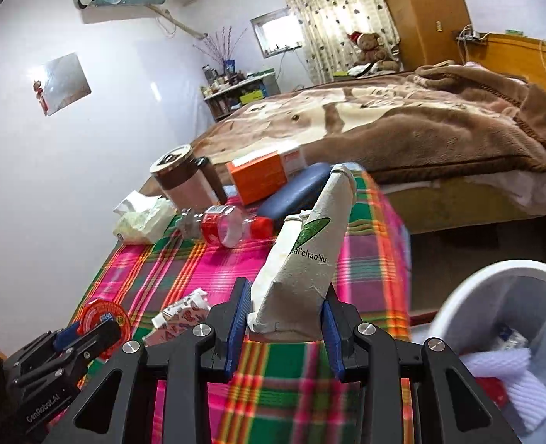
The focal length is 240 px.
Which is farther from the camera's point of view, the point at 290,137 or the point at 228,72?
the point at 228,72

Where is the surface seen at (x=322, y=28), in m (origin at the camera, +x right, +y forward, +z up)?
(0.494, 1.812, 2.002)

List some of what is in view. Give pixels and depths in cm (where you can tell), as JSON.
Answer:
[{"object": "white trash bin", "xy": [517, 356]}, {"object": "crumpled white paper bag", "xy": [309, 256], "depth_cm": 10.5}, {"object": "small wrapper", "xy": [181, 314], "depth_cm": 21.4}]

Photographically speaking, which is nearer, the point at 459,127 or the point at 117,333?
the point at 117,333

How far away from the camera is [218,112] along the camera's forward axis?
2.38 meters

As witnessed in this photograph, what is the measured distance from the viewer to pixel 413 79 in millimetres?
1150

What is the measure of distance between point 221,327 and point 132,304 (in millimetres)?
326

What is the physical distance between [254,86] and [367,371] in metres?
2.61

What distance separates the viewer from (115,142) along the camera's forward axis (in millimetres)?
1323

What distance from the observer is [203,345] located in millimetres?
71

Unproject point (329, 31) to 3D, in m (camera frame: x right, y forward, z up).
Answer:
(0.567, 1.821, 1.973)

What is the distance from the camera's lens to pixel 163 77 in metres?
1.70

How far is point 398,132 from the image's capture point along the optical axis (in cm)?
50.8

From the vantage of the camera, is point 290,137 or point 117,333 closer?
point 117,333

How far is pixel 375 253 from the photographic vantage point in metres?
0.25

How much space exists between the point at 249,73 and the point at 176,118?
1.07 metres

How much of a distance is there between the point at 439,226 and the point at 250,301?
622mm

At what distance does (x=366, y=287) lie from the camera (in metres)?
0.22
